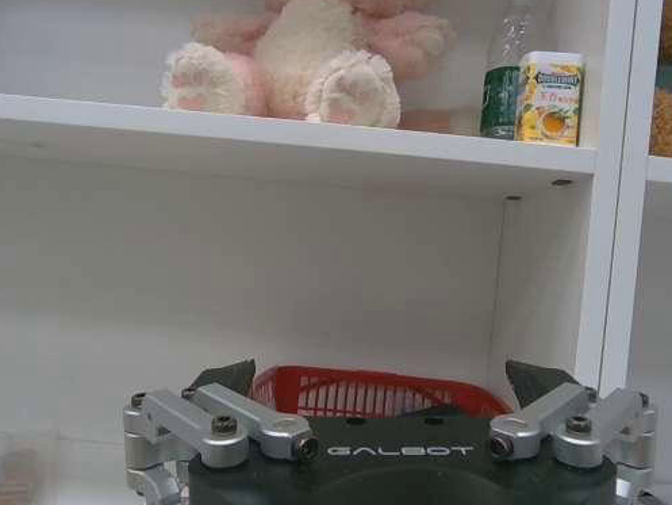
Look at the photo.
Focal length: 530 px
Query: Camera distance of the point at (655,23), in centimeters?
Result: 36.8
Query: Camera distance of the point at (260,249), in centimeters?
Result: 62.0
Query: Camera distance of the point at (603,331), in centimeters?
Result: 37.3
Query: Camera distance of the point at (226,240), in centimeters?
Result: 62.2
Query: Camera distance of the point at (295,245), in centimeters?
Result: 61.8
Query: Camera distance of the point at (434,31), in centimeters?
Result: 47.5
